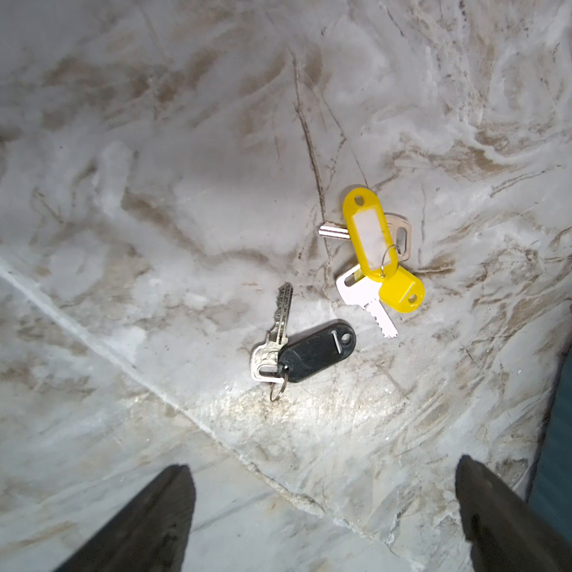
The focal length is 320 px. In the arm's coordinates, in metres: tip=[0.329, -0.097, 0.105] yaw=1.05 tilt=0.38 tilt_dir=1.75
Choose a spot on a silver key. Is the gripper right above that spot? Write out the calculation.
Silver key: pixel (361, 294)
Spot straight below the gripper: (279, 357)
Error right in the picture ~ 0.048 m
Error up in the picture ~ 0.030 m
Picture right, in the arm's axes = (cos(yaw), sin(yaw)) = (cos(1.05), sin(1.05)) = (0.498, 0.867)
Picture up, in the arm's axes = (-sin(yaw), cos(yaw)) = (-0.867, 0.498)
Move = error right * picture right + error up * picture up = 0.048 * (0.498, 0.867) + 0.030 * (-0.867, 0.498) = (-0.002, 0.057) m
New position = tip + move = (0.329, -0.097) + (-0.002, 0.057) = (0.327, -0.040) m
Length of the move = sqrt((-0.002)**2 + 0.057**2) = 0.057 m
Lined up (within 0.02 m)? 0.057 >= 0.02, so no
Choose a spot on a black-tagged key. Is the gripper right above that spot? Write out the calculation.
Black-tagged key: pixel (322, 348)
Spot straight below the gripper: (279, 357)
Error right in the picture ~ 0.025 m
Error up in the picture ~ 0.002 m
Picture right, in the arm's axes = (cos(yaw), sin(yaw)) = (cos(1.05), sin(1.05)) = (0.498, 0.867)
Picture up, in the arm's axes = (-sin(yaw), cos(yaw)) = (-0.867, 0.498)
Move = error right * picture right + error up * picture up = 0.025 * (0.498, 0.867) + 0.002 * (-0.867, 0.498) = (0.011, 0.023) m
New position = tip + move = (0.329, -0.097) + (0.011, 0.023) = (0.340, -0.074) m
Length of the move = sqrt(0.011**2 + 0.023**2) = 0.025 m
Lined up (within 0.02 m)? 0.025 >= 0.02, so no
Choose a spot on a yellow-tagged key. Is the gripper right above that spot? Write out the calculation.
Yellow-tagged key: pixel (367, 225)
Spot straight below the gripper: (279, 357)
Error right in the picture ~ 0.049 m
Error up in the picture ~ 0.067 m
Picture right, in the arm's axes = (cos(yaw), sin(yaw)) = (cos(1.05), sin(1.05)) = (0.498, 0.867)
Picture up, in the arm's axes = (-sin(yaw), cos(yaw)) = (-0.867, 0.498)
Move = error right * picture right + error up * picture up = 0.049 * (0.498, 0.867) + 0.067 * (-0.867, 0.498) = (-0.034, 0.076) m
New position = tip + move = (0.329, -0.097) + (-0.034, 0.076) = (0.295, -0.021) m
Length of the move = sqrt((-0.034)**2 + 0.076**2) = 0.083 m
Lined up (within 0.02 m)? 0.083 >= 0.02, so no
